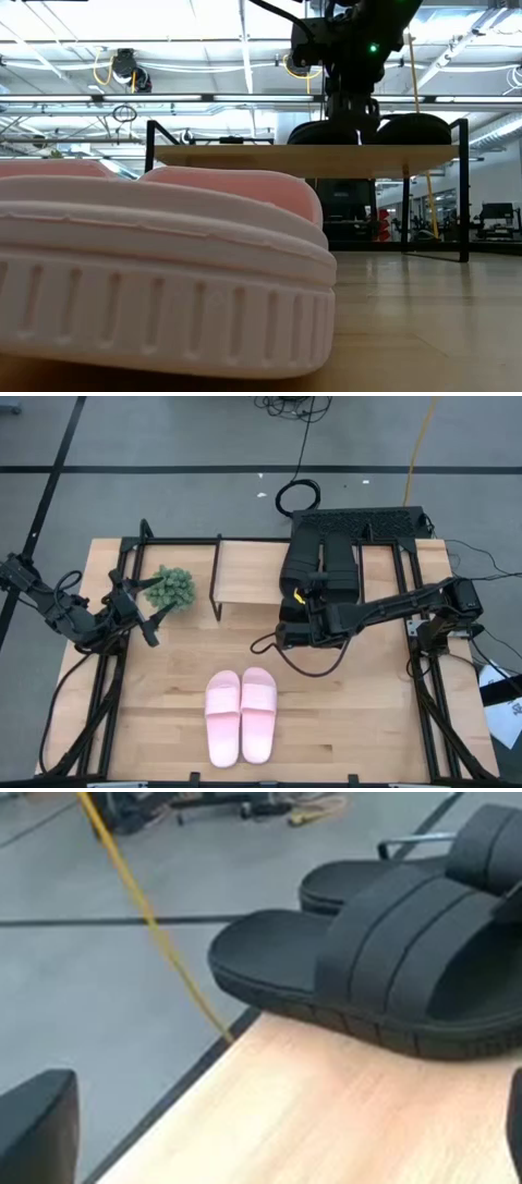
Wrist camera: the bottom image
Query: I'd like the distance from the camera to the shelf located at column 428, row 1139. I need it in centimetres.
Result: About 38 centimetres from the camera.
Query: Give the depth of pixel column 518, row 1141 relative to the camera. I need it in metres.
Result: Pixel column 518, row 1141 sits about 0.11 metres away.
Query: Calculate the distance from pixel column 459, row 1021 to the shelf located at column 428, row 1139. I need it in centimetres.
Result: It's about 6 centimetres.
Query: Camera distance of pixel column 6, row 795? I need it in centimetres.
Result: Close to 609 centimetres.
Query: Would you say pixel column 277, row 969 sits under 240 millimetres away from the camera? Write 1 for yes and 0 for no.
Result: 0
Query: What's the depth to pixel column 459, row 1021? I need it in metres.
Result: The depth is 0.40 metres.
